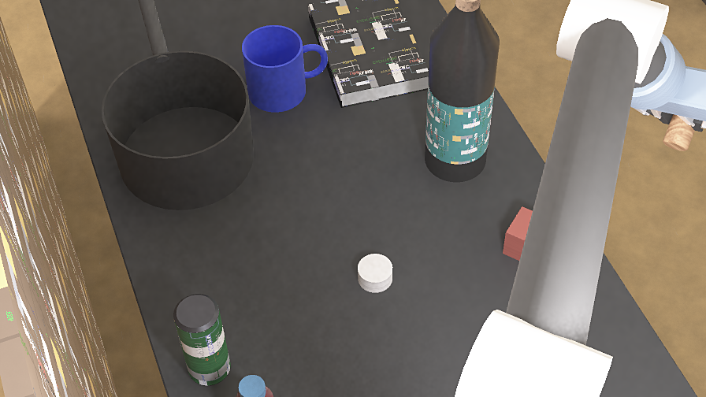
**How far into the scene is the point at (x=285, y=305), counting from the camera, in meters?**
1.46

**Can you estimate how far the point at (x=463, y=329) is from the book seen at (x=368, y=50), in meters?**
0.49

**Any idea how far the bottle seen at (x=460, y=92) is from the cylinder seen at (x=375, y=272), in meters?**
0.26

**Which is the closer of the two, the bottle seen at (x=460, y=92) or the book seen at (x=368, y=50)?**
bottle

